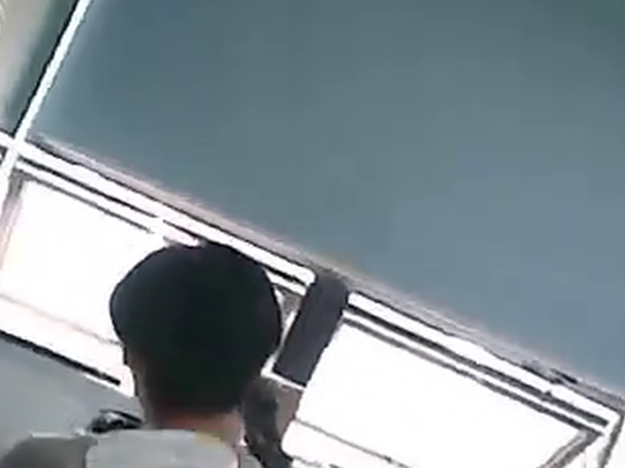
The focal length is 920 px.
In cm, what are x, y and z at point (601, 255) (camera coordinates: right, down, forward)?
(69.8, 5.7, 236.0)

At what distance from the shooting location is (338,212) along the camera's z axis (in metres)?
2.266

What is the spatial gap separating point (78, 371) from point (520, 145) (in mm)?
1219

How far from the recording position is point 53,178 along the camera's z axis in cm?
217.2

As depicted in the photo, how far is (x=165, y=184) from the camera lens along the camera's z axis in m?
2.203

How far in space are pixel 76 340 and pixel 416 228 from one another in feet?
2.911

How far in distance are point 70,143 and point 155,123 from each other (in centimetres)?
21.1

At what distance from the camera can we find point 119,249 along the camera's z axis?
228.0cm

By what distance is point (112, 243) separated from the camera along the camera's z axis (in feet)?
7.478

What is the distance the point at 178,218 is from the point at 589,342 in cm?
104.8

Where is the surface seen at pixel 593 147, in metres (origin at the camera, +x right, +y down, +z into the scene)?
(0.674, -0.204, 2.375)

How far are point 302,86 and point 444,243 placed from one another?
20.22 inches

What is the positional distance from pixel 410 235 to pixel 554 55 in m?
0.559

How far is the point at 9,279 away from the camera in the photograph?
2230 millimetres

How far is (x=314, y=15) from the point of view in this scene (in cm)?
230.0

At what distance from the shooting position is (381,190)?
228.7 cm

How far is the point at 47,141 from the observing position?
85.31 inches

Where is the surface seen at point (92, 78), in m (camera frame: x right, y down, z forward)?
(-0.526, -0.374, 2.201)
